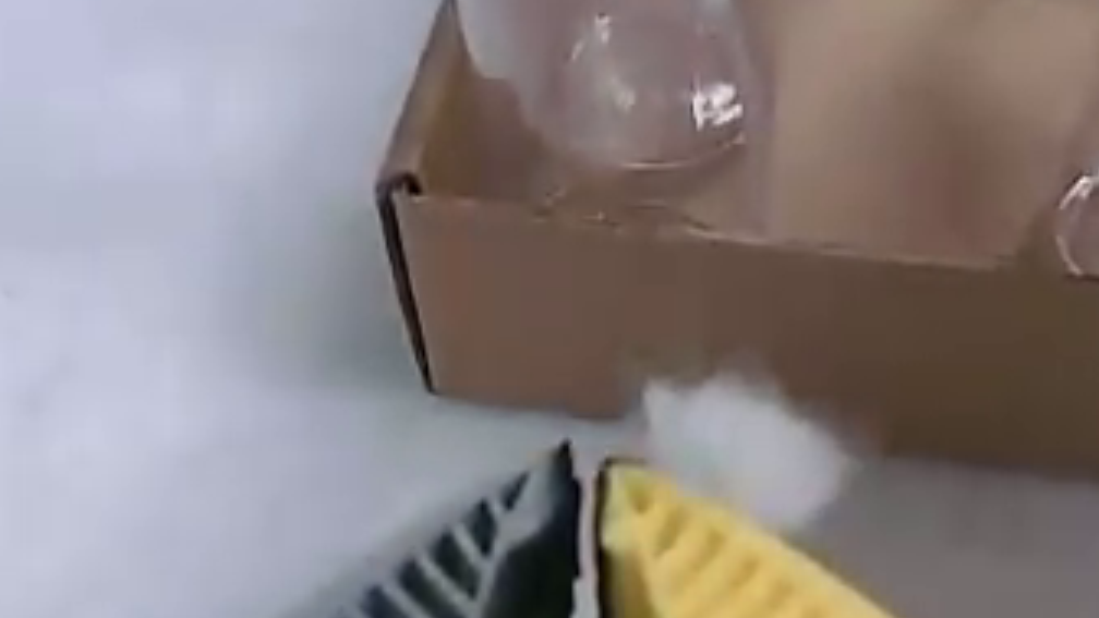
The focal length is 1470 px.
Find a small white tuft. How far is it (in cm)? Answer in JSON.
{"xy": [734, 439], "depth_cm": 22.0}
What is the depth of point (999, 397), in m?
0.215
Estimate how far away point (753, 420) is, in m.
0.222
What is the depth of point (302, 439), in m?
0.226
